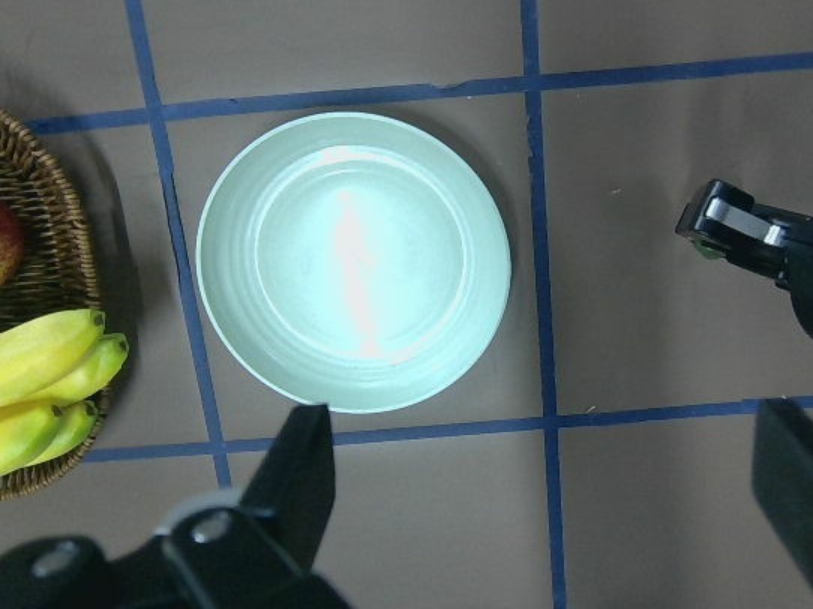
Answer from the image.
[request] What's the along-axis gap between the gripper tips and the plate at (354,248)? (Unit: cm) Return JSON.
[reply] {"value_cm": 29.9}
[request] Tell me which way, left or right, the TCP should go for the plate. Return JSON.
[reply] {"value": "left"}
